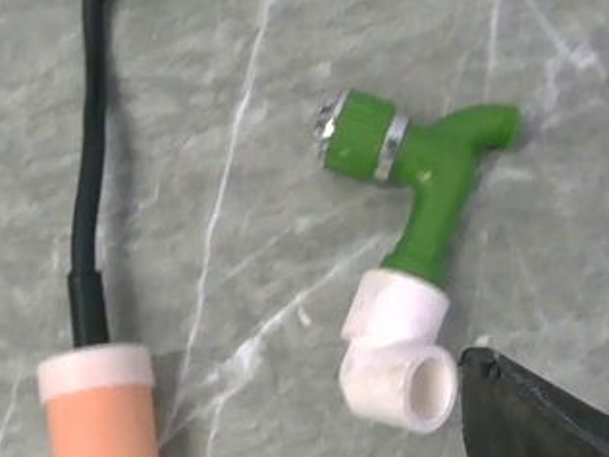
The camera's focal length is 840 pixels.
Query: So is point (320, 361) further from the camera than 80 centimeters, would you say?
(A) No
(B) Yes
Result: (A) No
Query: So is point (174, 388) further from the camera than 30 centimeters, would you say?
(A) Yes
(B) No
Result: (A) Yes
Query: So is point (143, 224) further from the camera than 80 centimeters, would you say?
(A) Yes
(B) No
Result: (B) No
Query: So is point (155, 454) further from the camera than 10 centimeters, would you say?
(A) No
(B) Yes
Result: (B) Yes
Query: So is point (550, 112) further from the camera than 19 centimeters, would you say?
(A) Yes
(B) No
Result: (A) Yes
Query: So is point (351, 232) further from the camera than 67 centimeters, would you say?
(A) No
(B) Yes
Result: (A) No
